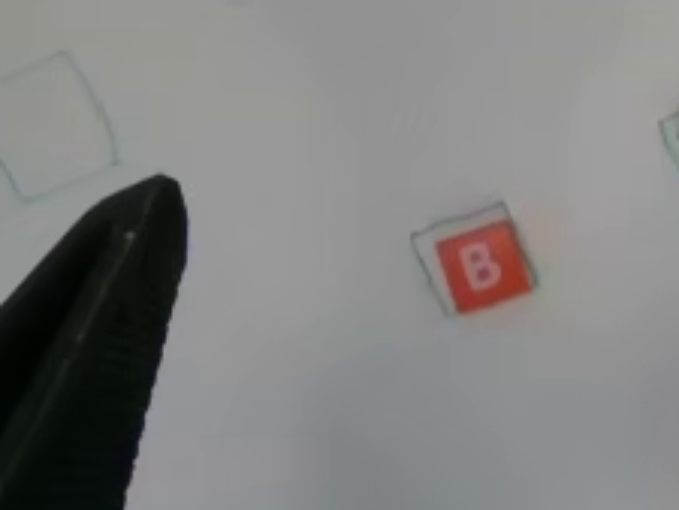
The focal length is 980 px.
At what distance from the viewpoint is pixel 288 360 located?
39.9cm

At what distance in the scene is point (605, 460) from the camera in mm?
383

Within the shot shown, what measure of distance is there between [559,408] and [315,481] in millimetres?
102

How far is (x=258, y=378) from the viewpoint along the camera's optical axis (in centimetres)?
40.0

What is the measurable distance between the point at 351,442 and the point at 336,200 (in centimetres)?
9.7

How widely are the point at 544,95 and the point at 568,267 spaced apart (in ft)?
0.230

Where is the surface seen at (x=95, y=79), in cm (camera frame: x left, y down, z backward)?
(9.7, -7.1, -41.0)

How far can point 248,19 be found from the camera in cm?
40.2

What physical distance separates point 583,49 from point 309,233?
134 mm

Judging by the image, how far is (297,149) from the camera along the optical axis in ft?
1.309

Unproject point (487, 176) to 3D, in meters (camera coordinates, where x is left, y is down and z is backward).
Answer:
(-0.061, -0.032, -0.390)

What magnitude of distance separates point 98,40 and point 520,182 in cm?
18.0

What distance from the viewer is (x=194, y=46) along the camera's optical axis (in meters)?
0.405

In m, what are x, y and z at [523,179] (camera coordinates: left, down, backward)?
(-0.075, -0.030, -0.388)

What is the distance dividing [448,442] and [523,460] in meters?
0.031

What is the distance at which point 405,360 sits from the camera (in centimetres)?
39.3

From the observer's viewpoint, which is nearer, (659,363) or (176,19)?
(659,363)

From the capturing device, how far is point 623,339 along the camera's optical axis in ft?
1.254

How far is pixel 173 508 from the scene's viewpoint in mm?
404
